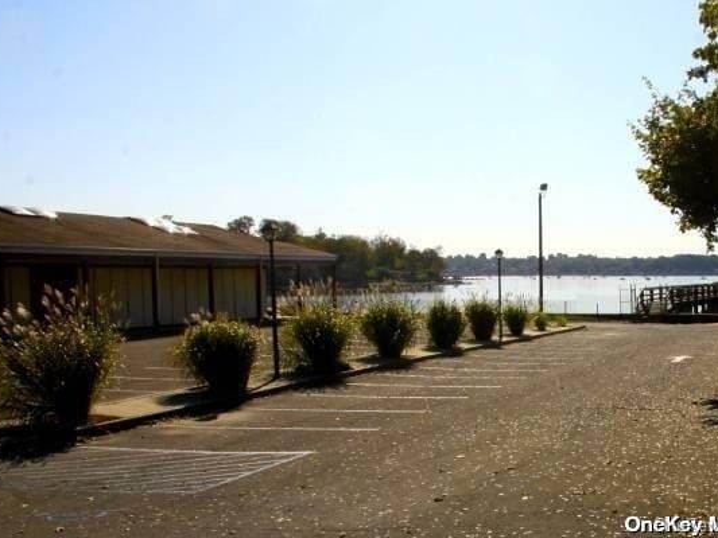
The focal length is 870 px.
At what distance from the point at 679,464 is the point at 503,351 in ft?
48.7

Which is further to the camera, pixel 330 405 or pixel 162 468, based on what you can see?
pixel 330 405

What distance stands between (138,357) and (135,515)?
1427 centimetres

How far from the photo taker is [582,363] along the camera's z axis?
19.1m

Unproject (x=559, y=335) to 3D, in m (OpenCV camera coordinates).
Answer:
(7.01, 2.33, 30.43)

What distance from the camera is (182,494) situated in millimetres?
7580

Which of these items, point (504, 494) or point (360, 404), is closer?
point (504, 494)

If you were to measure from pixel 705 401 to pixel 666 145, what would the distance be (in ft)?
16.6

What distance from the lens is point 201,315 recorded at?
14885 millimetres

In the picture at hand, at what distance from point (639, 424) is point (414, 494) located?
4348 mm

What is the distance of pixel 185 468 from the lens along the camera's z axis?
28.6ft

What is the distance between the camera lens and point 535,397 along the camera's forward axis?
44.0 ft

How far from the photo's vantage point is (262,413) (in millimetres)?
12591

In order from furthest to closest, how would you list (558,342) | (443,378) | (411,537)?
1. (558,342)
2. (443,378)
3. (411,537)

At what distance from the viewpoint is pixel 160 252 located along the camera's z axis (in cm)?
2832

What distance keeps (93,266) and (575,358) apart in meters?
16.1

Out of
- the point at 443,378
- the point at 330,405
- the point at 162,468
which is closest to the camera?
the point at 162,468

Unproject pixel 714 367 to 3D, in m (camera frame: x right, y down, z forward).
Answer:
(7.20, 2.00, 17.61)

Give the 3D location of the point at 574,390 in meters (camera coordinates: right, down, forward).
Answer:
(3.50, 1.98, 14.14)

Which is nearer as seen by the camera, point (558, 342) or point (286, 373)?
point (286, 373)

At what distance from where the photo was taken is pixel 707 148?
1495cm

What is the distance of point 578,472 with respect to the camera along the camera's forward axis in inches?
310

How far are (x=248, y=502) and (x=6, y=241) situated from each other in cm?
1836
